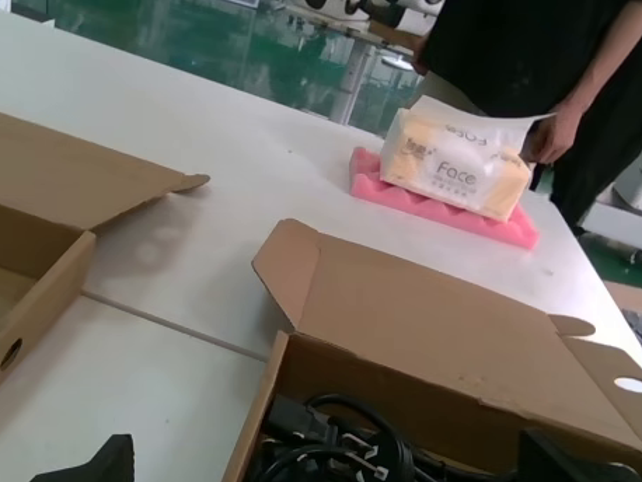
Question: Work out which of the spot at pixel (306, 74) and the person at pixel (583, 4) is closer to the camera.
Answer: The person at pixel (583, 4)

Question: Tell me which of the spot at pixel (558, 27) and the spot at pixel (386, 174) sits nearer to the lens.
Answer: The spot at pixel (386, 174)

Question: depth of the spot at pixel (632, 229)
Answer: 2.327 meters

Question: What is the depth separation between the spot at pixel (466, 187) and the spot at pixel (2, 51), the farther of the two?
Answer: 0.118 meters

Question: Roughly how far is the spot at pixel (386, 174) from the person at pixel (583, 4) in the actual scene?
Answer: 0.563 meters

Question: Looking at this photo, what's the depth of the spot at pixel (358, 60)?
Answer: 2.182 meters

Question: Estimate the true distance between the spot at pixel (632, 229) and the spot at pixel (558, 27).
Answer: 1.693 meters

